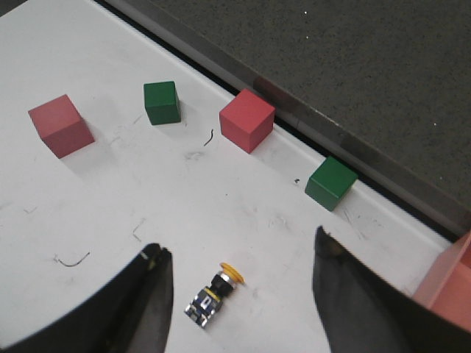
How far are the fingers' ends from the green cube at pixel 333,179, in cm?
39.1 centimeters
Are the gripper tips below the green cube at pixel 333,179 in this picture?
Yes
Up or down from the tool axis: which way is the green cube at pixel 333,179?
Down
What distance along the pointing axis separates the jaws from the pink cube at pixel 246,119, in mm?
411 millimeters
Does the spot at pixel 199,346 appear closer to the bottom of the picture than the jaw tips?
Yes
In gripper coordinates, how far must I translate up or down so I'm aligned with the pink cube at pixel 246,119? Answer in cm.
Down: 4.6 centimeters
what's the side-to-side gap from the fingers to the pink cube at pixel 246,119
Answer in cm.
Right: 1.2 centimeters
